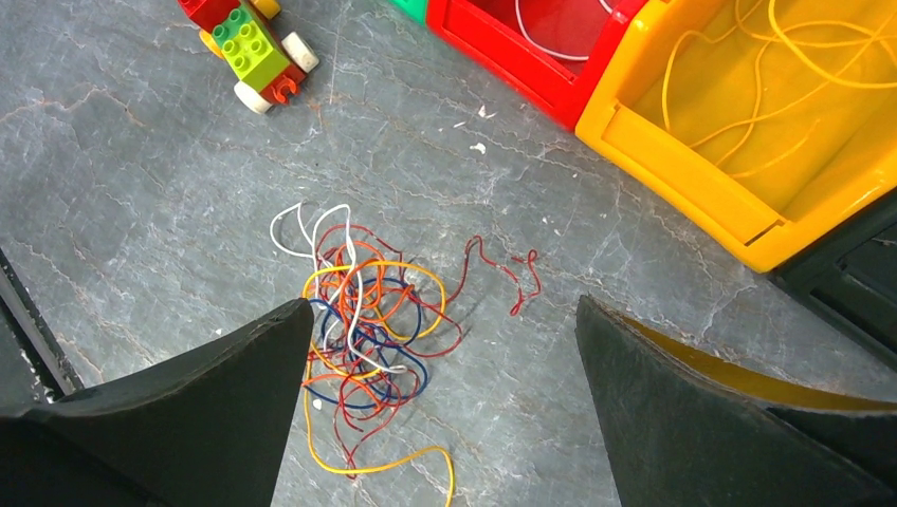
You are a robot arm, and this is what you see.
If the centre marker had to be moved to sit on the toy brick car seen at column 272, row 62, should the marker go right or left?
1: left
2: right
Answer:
1
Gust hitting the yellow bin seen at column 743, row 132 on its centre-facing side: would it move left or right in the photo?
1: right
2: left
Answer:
1
